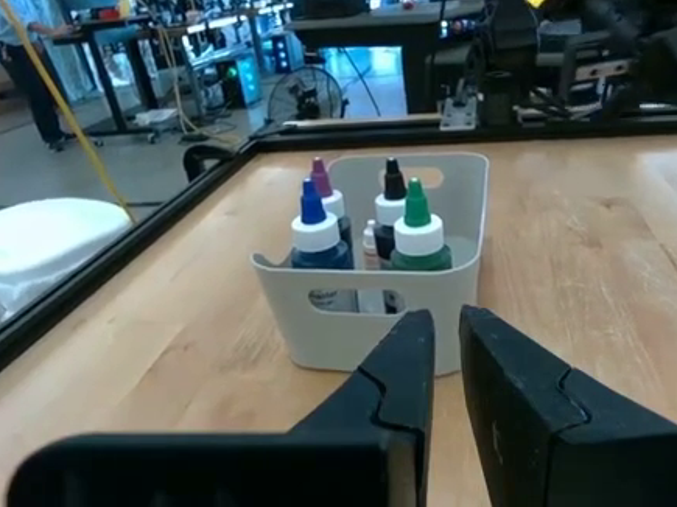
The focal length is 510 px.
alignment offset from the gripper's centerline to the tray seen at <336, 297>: left 4.5 cm / down 8.2 cm
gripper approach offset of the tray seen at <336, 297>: 17.0 cm
